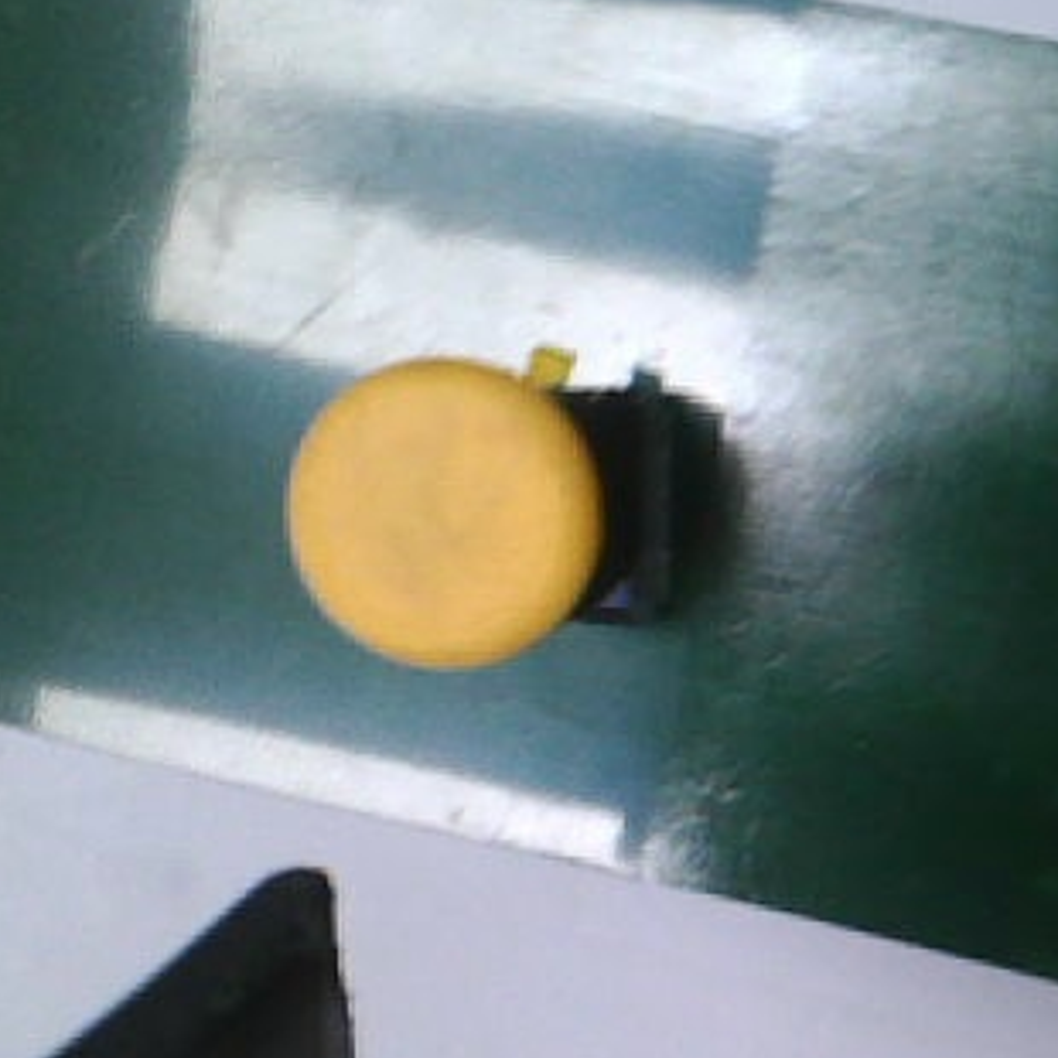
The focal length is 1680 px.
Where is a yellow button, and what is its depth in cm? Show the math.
Pixel: (445, 489)
Opposite edges: (288, 513), (602, 513)
Size in pixels = 602 - 288 = 314 px
Actual size ≈ 2.9 cm
Distance from the camera = focal length × actual size / size in pixels = 1680 × 2.9 / 314 = 15.5 cm
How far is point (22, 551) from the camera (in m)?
0.285
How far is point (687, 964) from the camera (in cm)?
34.9
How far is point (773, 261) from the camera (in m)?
0.269
